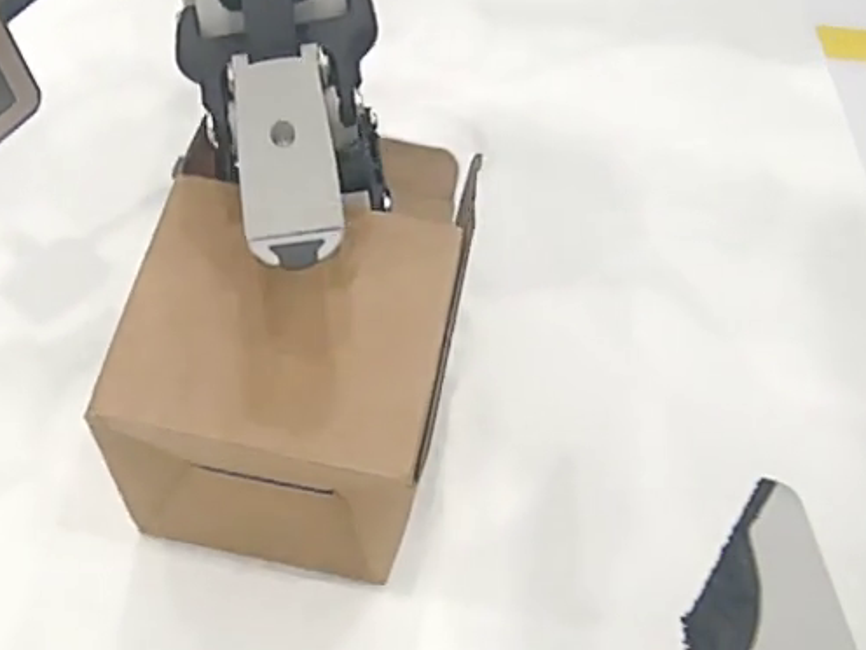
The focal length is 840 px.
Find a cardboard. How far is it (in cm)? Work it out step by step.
Location: (261, 414)
Edge pixels: (127, 305), (442, 374)
Span in pixels = √((442 - 127)² + (374 - 305)²) = 322 px
Actual span ≈ 8.5 cm
Depth = focal length · actual span / span in pixels = 840 · 8.5 / 322 = 22.2 cm
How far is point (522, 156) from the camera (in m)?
0.378
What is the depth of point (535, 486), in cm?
28.4
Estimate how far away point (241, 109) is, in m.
0.193
